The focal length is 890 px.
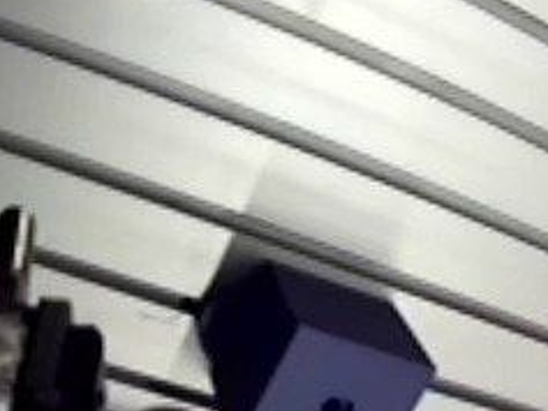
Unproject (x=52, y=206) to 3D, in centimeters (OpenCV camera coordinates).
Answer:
(-10.5, 0.0, 41.3)

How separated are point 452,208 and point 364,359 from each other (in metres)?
0.107

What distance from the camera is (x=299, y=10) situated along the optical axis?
0.404m

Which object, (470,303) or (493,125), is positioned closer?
(493,125)

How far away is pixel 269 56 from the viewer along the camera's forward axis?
16.11 inches

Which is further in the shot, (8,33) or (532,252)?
(532,252)

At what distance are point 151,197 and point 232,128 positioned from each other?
0.172 feet

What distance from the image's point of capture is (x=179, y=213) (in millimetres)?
427

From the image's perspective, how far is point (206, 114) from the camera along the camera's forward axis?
413mm

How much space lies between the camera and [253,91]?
41.3 cm

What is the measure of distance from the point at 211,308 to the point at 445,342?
13.7 cm

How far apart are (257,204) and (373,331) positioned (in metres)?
0.083

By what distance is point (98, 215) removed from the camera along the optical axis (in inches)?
16.51

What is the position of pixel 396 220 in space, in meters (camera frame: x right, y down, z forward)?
(0.063, 0.007, 0.451)

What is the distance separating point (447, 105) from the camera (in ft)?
1.429

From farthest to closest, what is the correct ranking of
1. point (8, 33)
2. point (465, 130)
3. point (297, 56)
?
point (465, 130)
point (297, 56)
point (8, 33)

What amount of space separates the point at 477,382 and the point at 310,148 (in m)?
0.174

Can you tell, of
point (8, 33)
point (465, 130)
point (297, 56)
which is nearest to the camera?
point (8, 33)

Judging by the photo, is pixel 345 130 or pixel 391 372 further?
pixel 345 130

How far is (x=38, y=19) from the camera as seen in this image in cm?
38.1

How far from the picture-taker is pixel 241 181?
0.427m

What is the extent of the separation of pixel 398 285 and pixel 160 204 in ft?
0.450

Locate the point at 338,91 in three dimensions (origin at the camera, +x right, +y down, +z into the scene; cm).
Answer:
(3.1, -5.4, 42.2)
